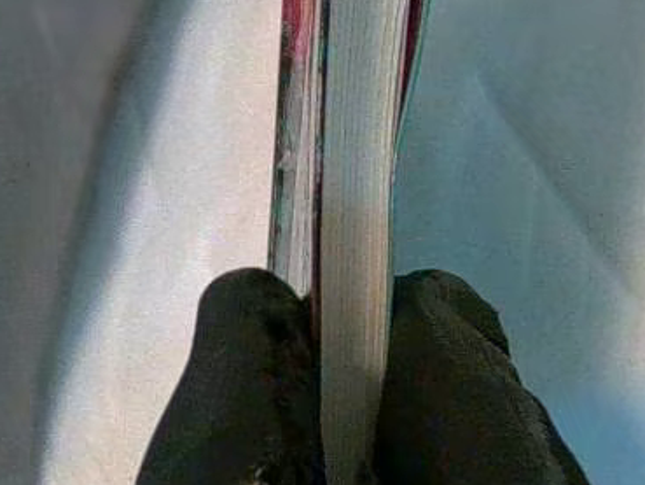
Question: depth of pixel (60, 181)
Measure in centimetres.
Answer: 29.1

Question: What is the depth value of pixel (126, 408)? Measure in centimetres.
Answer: 26.7

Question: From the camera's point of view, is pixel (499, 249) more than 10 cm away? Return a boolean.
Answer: True

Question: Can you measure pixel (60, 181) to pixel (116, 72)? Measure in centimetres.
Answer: 5.7

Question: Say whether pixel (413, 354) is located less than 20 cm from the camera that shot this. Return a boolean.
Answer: True

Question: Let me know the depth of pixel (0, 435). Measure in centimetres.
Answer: 28.3

